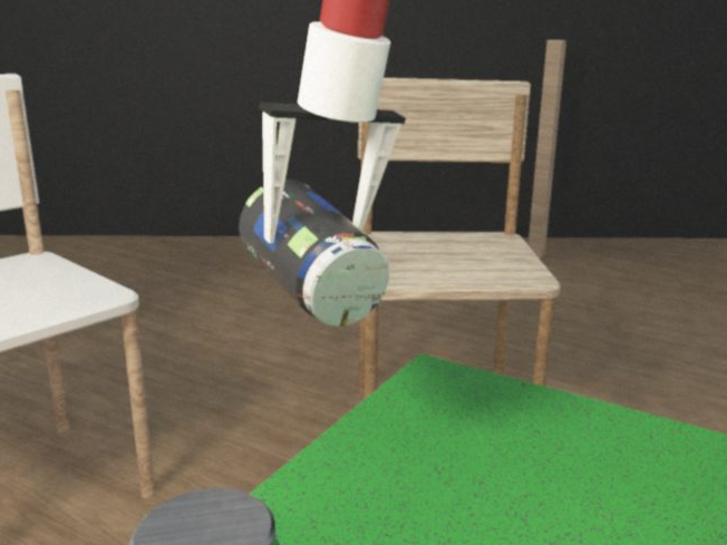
the jar at x=317, y=255 ↔ pixel x=708, y=344 distance ... 2.1 meters.
lens-to-jar at x=317, y=255 distance ... 0.6 meters.
camera-to-pixel x=153, y=496 distance ... 1.6 meters.
pixel x=219, y=478 distance from lens ... 1.6 meters.
sensor-to-pixel x=380, y=105 distance ... 1.7 meters.
sensor-to-pixel x=104, y=390 distance ... 2.0 meters.
